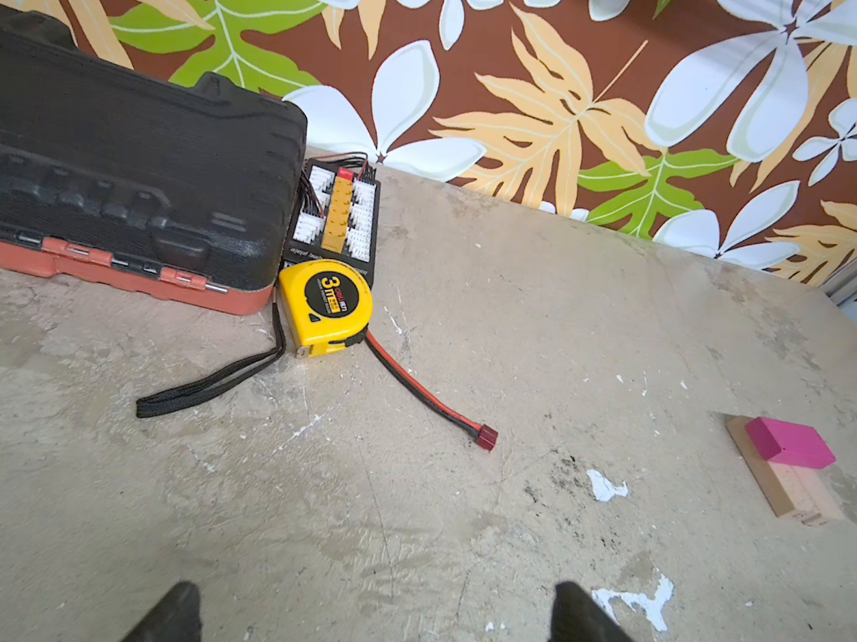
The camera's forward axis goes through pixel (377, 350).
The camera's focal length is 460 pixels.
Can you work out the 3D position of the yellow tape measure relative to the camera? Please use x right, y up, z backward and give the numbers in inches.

(-1.2, 1.2, -11.4)

